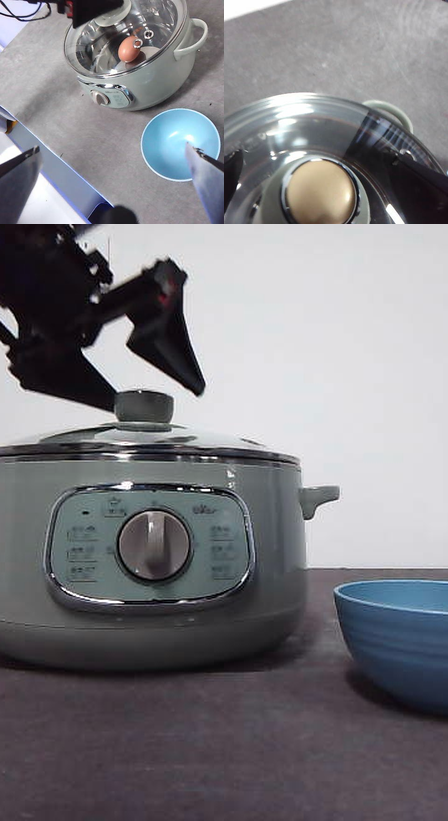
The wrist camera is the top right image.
distance from fingertips to the lid at (301, 117)	10 cm.
viewer distance to the knob at (320, 192)	12 cm.
